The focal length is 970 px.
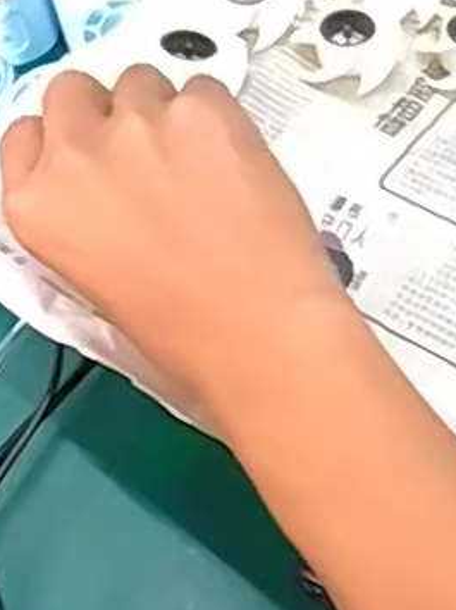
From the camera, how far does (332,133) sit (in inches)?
14.73

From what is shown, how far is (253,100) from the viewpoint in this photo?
38.5 centimetres

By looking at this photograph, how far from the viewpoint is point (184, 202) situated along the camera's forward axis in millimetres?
273

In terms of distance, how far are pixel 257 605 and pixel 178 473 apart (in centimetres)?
6.1

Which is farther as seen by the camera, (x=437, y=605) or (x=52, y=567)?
(x=52, y=567)

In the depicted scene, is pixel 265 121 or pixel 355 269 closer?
pixel 355 269

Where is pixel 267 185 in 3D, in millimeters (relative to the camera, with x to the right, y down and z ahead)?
(11, -34, 276)

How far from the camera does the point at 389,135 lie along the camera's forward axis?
1.215ft

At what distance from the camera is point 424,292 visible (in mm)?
329

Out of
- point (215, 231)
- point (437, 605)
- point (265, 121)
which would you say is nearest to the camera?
point (437, 605)

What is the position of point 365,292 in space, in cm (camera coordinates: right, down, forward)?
(4.7, -0.4, 33.2)

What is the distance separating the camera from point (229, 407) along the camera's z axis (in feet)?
0.860

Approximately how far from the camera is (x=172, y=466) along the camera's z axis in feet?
1.294

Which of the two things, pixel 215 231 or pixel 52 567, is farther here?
pixel 52 567

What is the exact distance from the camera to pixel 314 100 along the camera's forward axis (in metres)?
0.384

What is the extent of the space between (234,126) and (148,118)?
25mm

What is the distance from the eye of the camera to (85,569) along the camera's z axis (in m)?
0.383

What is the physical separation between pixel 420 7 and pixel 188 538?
0.234 meters

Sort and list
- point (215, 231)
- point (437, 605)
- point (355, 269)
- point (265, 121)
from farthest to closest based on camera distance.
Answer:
point (265, 121) → point (355, 269) → point (215, 231) → point (437, 605)

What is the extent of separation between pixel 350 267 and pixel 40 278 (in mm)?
107

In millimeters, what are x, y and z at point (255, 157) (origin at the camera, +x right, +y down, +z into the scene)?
(8, -42, 280)

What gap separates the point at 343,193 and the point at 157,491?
0.457ft
